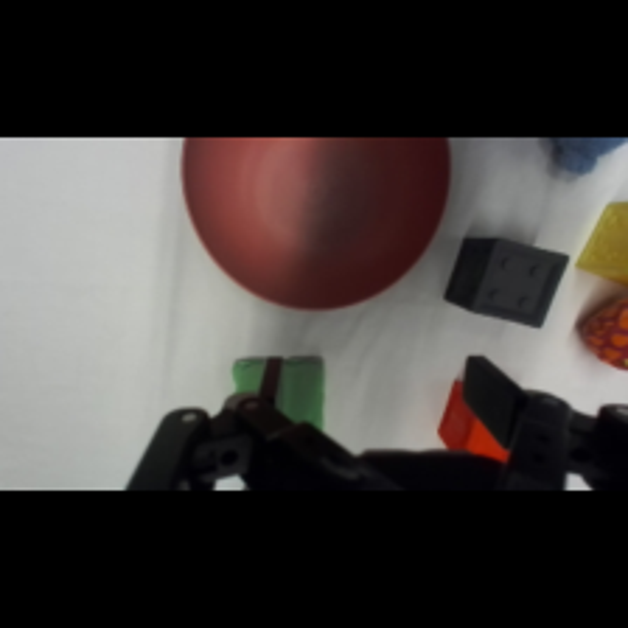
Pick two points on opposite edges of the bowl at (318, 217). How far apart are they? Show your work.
Actual size ≈ 16.6 cm
Edges: (194, 222), (438, 222)
Size in pixels = 438 - 194 = 244 px
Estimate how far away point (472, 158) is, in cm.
27.2
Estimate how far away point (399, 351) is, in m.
0.309
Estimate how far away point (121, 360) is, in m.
0.311
